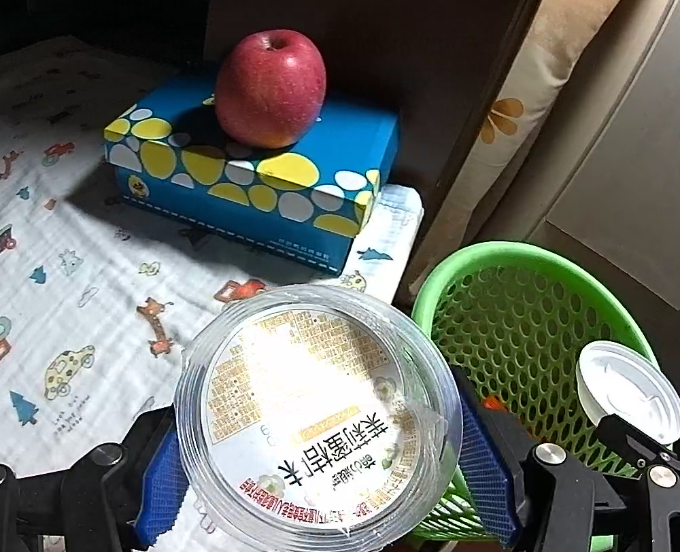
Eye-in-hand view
Q1. Find the distance between point (456, 338) and the camera. Round it. Don't use digits.
A1. forty-three centimetres

Q2. Distance, point (506, 43) to point (456, 338)? Round it. Don't use digits.
A2. twenty-nine centimetres

Q3. I want to know how far point (277, 87) is from point (650, 184). Round it. Don't use digits.
A3. fifty-eight centimetres

Q4. How far apart are point (404, 73) and point (224, 86) in real space, point to point? Round it. Don't use digits.
A4. eighteen centimetres

Q5. How far does the camera sit from point (404, 73)? Round it. Don't use digits.
A5. thirty-five centimetres

Q6. Say the depth of point (506, 43). Round it. Don't use digits.
A6. thirty centimetres

Q7. How much distance separates the camera from point (277, 87)? Round it. Don't use digits.
A7. twenty-five centimetres

